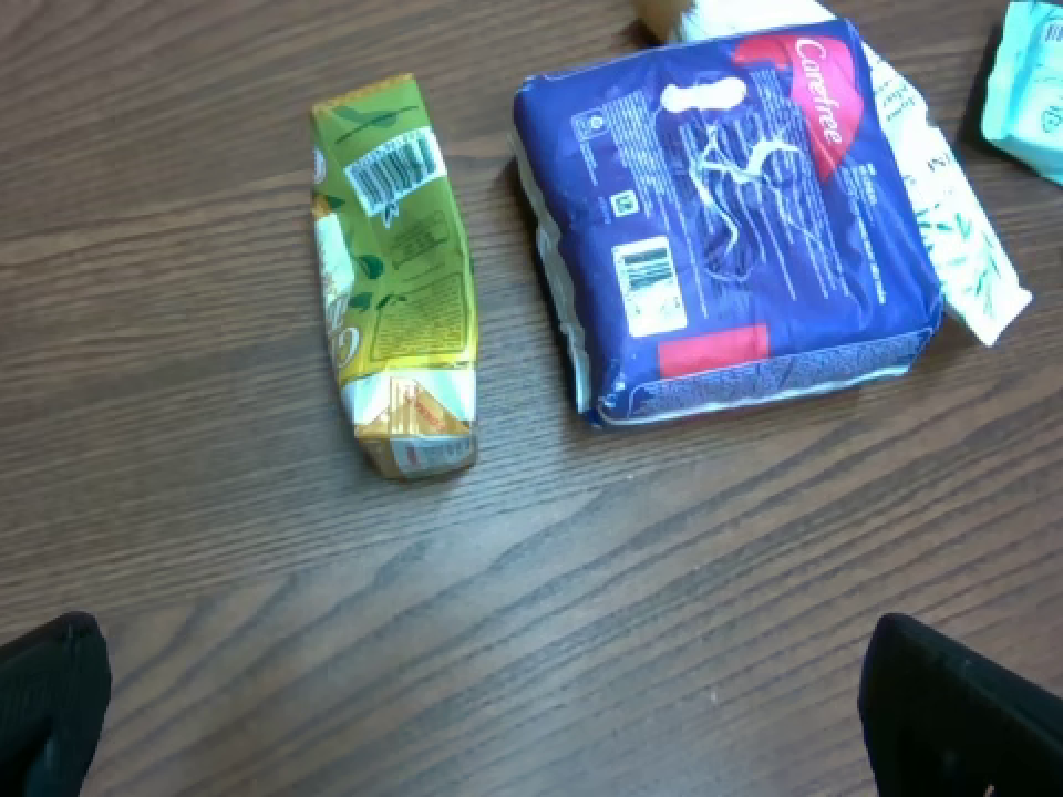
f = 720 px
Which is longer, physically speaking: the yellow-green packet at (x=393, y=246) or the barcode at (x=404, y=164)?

yellow-green packet

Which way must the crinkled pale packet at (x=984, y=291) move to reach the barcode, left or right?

left

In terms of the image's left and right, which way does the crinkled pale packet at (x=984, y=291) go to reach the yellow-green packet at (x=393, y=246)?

left

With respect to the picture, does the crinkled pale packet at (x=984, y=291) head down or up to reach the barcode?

up

